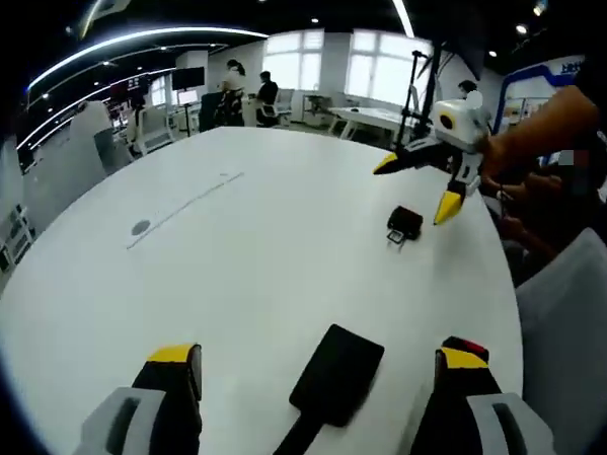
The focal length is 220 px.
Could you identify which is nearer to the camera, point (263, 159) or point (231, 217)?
point (231, 217)

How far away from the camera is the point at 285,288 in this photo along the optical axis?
8.74 inches

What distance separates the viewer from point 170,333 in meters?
0.16

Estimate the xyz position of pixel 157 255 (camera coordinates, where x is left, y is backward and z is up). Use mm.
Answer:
(202, -245, -34)

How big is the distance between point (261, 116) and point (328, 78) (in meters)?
1.66

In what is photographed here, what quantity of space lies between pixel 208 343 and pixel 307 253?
0.515ft

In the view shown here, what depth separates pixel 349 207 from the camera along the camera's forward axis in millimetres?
362

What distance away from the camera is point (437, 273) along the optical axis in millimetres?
247

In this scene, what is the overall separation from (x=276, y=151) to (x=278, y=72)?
4.79 m

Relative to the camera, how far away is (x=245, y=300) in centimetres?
20.6

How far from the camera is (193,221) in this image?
309mm

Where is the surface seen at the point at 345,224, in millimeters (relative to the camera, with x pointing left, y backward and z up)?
(-63, -320, 5)

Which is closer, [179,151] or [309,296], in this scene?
[309,296]

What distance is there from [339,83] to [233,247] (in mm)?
4533

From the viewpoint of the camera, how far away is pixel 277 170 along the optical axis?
0.47 metres

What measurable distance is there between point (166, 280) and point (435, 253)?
0.37 m

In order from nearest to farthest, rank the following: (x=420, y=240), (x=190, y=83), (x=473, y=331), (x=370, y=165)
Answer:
(x=473, y=331), (x=420, y=240), (x=370, y=165), (x=190, y=83)

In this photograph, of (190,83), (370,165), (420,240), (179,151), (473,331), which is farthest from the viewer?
(190,83)

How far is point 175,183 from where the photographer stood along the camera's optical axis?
0.41m

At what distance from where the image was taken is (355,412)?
120 millimetres

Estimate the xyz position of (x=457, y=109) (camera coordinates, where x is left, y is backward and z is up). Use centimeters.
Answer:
(-19.4, -19.3, 15.9)

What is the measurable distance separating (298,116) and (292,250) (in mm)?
4402

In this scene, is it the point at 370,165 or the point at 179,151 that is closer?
the point at 370,165
